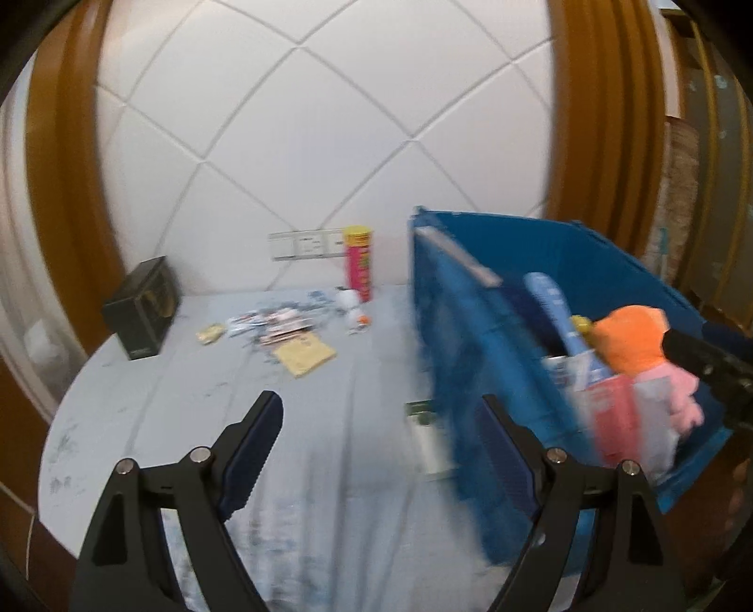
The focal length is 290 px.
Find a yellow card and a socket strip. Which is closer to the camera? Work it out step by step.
Yellow card: at (306, 353), depth ≈ 60.9 cm
Socket strip: at (306, 245), depth ≈ 80.4 cm
Depths: 60.9 < 80.4
Closer: yellow card
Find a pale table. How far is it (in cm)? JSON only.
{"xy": [188, 423], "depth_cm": 45.1}
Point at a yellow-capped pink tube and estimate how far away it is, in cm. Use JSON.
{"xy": [358, 268], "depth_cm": 73.2}
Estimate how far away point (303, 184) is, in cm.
70.9
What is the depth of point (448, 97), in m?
0.586
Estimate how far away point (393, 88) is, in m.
0.571
